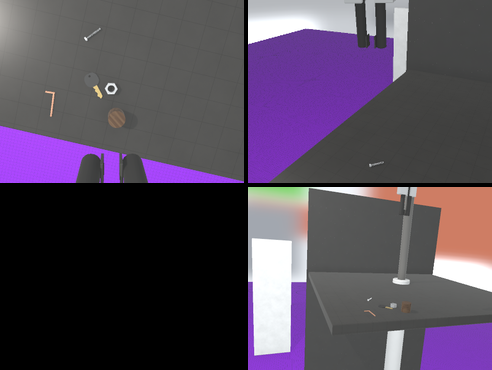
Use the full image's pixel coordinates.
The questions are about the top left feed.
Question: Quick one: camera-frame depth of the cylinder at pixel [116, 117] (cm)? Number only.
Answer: 42.7

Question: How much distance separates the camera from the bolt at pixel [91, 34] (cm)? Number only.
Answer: 43.0

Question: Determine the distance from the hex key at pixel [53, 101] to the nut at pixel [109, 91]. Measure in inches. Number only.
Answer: 4.0

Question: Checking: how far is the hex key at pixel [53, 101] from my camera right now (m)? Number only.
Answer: 0.443

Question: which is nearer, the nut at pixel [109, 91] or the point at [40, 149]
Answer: nut at pixel [109, 91]

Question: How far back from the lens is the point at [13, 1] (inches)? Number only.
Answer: 16.5

